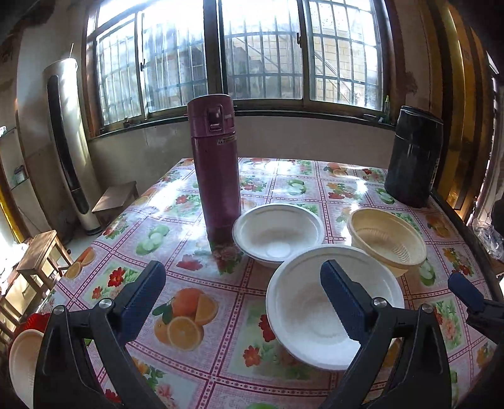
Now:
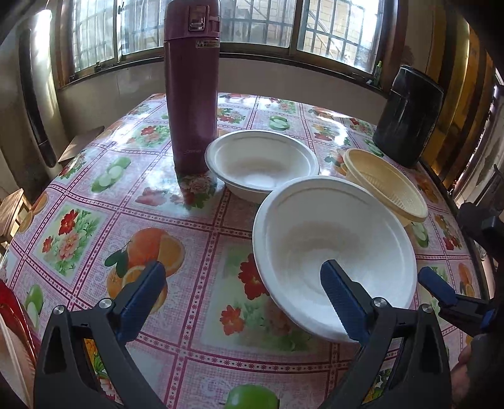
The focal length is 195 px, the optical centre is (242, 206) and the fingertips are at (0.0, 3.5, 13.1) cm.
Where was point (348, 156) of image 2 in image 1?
[351, 221]
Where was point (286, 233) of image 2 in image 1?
[296, 293]
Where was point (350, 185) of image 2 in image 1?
[350, 247]
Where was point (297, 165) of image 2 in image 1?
[309, 232]
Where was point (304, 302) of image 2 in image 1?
[306, 344]
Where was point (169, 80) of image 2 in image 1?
[198, 168]
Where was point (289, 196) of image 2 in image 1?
[298, 264]
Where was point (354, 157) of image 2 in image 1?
[358, 217]
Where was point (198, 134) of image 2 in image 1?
[226, 212]
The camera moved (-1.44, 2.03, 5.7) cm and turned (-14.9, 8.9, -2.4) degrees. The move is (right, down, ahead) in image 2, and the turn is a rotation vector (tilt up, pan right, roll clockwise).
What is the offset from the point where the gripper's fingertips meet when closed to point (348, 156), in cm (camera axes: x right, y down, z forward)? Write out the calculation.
Same point in image 1: (351, 221)
Lens distortion: large, but it has little effect on this depth
Without the rotation = (351, 221) rotated by (14.9, -8.9, 2.4) degrees = (315, 174)
Parallax in x = 315 - 348 = -33 px
Pixels from centre = 315 - 242 = 73 px
Depth = (focal length * move right - pixels from centre * move ahead) / parallax = (195 * (-1.44) - 73 * 5.7) / (-33) = (-280.8 - 416.1) / (-33) = -696.9 / (-33) = 21.1 cm
Right of the camera: about 13.3 cm
Down from the camera: about -6.2 cm
From the fingertips = (right, down, depth) - fingertips = (13.3, -6.2, 21.1) - (0.0, 3.5, 13.1) = (13.3, -9.7, 8.0) cm
Would closing now pinch that exact spot? no
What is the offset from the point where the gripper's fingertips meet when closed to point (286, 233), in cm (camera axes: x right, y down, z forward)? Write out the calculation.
Same point in image 1: (296, 293)
Lens distortion: too large to triangulate
Depth by eye: about 16.9 cm
Right of the camera: about 4.0 cm
Down from the camera: about 2.5 cm
From the fingertips = (right, down, depth) - fingertips = (4.0, 2.5, 16.9) - (0.0, 3.5, 13.1) = (4.0, -1.0, 3.8) cm
Would closing now pinch that exact spot? no
